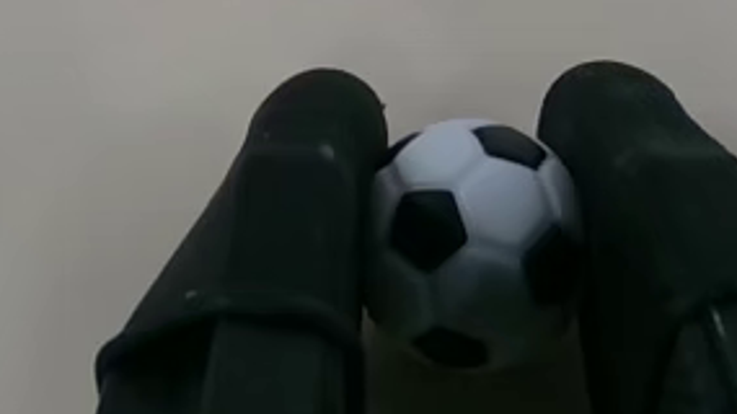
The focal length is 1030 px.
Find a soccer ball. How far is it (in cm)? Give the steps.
Pixel: (471, 239)
Edges: (467, 369), (482, 121)
Size in pixels = √((482 − 467)² + (369 − 121)²) = 248 px
Physical size ≈ 2.0 cm
Depth = focal length × physical size / size in pixels = 1030 × 2.0 / 248 = 8.3 cm
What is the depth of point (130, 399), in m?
0.061
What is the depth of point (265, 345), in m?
0.062
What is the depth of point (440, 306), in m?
0.080
